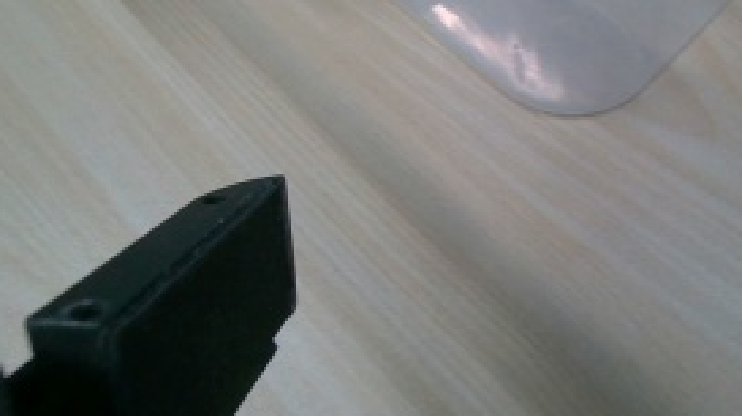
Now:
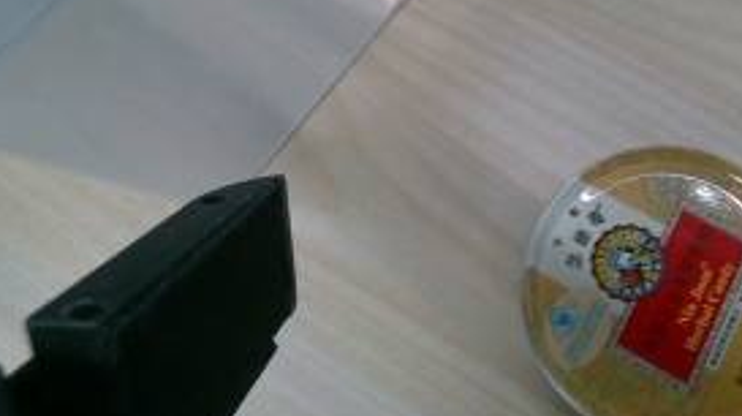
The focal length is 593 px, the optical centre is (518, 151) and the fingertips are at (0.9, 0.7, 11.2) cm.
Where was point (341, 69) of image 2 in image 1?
[707, 16]
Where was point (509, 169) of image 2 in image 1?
out of view
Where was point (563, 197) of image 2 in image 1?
out of view
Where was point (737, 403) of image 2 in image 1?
out of view
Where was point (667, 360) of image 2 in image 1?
out of view
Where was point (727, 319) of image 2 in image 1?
out of view
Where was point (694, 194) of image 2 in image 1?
out of view
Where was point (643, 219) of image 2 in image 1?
out of view
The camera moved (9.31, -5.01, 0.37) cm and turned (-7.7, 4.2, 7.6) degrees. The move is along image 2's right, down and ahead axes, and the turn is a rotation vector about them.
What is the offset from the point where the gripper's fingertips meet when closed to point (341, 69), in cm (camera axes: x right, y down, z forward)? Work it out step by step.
In image 1: (707, 16)
Lens distortion: small
Corrected for the turn = (707, 16) rotated by (7.7, -4.2, -7.6) degrees = (642, -89)
Disparity in x = 642 - 341 = 301 px
Pixels from centre = 642 - 518 = 124 px
Depth = (focal length * move right - pixels from centre * move ahead) / disparity = (593 * 9.31 - 124 * 0.37) / 301 = (5520.83 - 45.88) / 301 = 5474.95 / 301 = 18.2 cm
Right of the camera = (x - centre x) * depth / focal length = (341 - 518) * 18.2 / 593 = -5.4 cm
Down from the camera = (y - centre y) * depth / focal length = (69 - 151) * 18.2 / 593 = -2.5 cm
Offset = (right, down, depth) - fingertips = (-5.4, -2.5, 18.2) - (0.9, 0.7, 11.2) = (-6.3, -3.2, 7.0) cm
Between the fingers? no
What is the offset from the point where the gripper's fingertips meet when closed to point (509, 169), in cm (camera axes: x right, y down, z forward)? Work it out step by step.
In image 1: out of view, so can't triangulate
Depth ~ 17.2 cm
Right of the camera = (x - centre x) * depth / focal length = (509 - 518) * 17.2 / 593 = -0.3 cm
Down from the camera = (y - centre y) * depth / focal length = (169 - 151) * 17.2 / 593 = 0.5 cm
Offset = (right, down, depth) - fingertips = (-0.3, 0.5, 17.2) - (0.9, 0.7, 11.2) = (-1.2, -0.2, 6.0) cm
Between the fingers? no
